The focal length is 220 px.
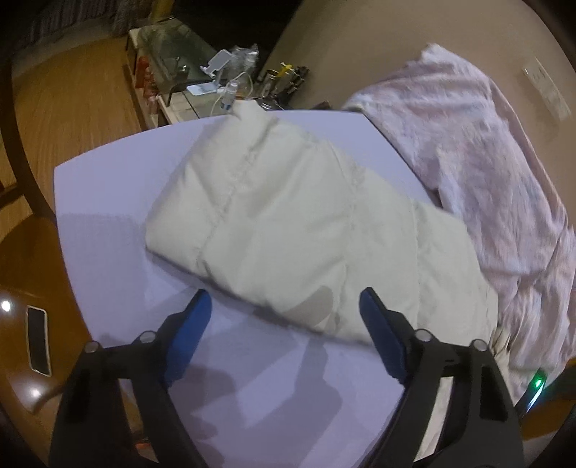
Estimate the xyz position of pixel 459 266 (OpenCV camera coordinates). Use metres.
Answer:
(0.205, 0.038, 0.203)

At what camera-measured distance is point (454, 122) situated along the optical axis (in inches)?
11.59

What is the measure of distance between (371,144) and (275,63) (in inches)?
23.47

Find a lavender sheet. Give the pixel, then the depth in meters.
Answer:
(108,180), 0.132 meters

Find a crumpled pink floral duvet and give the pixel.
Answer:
(486,162)

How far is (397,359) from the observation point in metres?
0.07

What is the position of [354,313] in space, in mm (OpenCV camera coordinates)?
(48, 57, 147)

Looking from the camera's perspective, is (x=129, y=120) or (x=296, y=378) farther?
(x=129, y=120)

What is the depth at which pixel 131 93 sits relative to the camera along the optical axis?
2.349 ft

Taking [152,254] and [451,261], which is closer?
[152,254]

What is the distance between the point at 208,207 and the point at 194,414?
135mm

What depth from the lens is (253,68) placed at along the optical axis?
1.705ft

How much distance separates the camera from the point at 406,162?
365 mm

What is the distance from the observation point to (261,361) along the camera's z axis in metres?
0.13

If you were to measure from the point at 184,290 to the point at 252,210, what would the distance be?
69mm

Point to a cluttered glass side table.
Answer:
(187, 72)

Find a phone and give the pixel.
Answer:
(38, 340)

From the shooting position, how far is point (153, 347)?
0.201 ft

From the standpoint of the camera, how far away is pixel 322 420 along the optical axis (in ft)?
0.42

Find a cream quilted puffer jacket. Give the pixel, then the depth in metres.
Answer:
(288, 216), 0.145 metres

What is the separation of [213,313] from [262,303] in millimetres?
36

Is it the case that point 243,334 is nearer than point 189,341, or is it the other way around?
point 189,341
